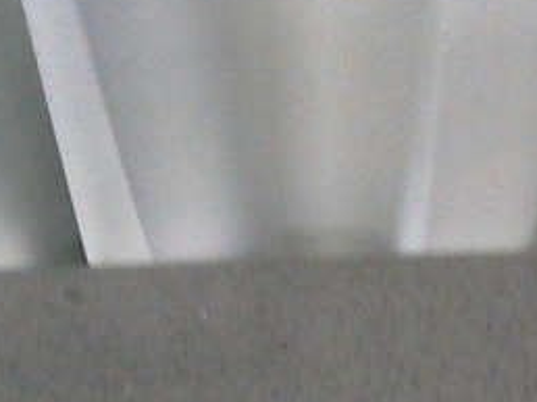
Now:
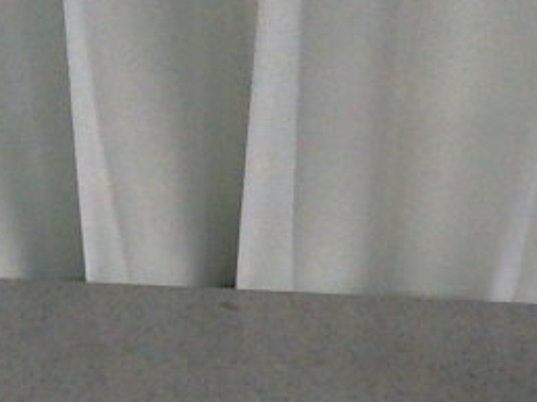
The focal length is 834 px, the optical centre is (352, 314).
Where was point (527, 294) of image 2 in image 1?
[441, 242]
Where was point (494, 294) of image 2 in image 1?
[401, 246]
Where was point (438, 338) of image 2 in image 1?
[329, 324]
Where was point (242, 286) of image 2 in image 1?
[93, 263]
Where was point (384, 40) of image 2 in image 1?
out of view
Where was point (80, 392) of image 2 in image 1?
out of view
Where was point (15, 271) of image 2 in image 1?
out of view
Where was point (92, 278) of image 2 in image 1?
out of view
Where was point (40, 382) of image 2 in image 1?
out of view
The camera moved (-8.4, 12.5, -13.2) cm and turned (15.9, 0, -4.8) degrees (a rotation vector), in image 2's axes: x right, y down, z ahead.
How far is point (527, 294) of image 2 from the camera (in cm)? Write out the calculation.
Match in image 1: (441, 242)
Lens distortion: small
With the camera's turn undone = (441, 242) rotated by (-15.9, 0, 4.8) degrees = (438, 483)
Shift in y = 483 - 294 = 189 px
Pixels from centre = 483 - 314 = 169 px
Depth = (focal length * move down - pixels from centre * move ahead) / shift = (834 * 12.5 - 169 * (-13.2)) / 189 = (10425 - (-2230.8)) / 189 = 12655.8 / 189 = 67.0 cm
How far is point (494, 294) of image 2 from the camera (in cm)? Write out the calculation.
Match in image 1: (401, 246)
Lens distortion: small
With the camera's turn undone = (401, 246) rotated by (-15.9, 0, 4.8) degrees = (398, 484)
Shift in y = 484 - 294 = 190 px
Pixels from centre = 484 - 314 = 170 px
Depth = (focal length * move down - pixels from centre * move ahead) / shift = (834 * 12.5 - 170 * (-13.2)) / 190 = (10425 - (-2244)) / 190 = 12669 / 190 = 66.7 cm
